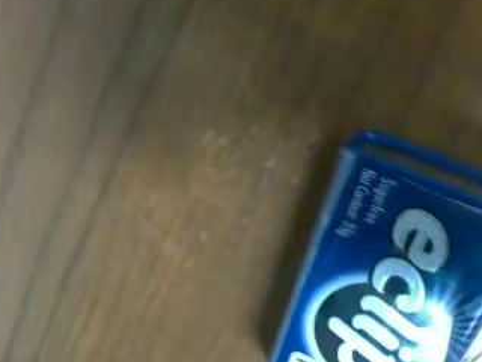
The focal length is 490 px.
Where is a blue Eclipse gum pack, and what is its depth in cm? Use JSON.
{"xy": [430, 227], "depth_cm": 9.0}
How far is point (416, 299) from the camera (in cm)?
9.6
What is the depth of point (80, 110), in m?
0.130
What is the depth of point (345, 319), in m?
0.103
